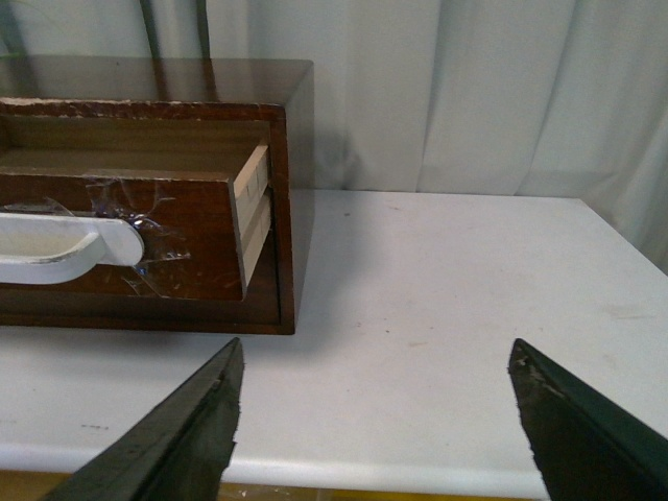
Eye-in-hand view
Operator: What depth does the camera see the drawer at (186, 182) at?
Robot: roughly 8.2 inches
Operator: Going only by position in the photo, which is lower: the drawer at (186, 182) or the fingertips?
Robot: the fingertips
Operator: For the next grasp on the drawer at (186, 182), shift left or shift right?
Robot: left
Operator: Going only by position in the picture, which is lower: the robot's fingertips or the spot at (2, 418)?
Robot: the spot at (2, 418)
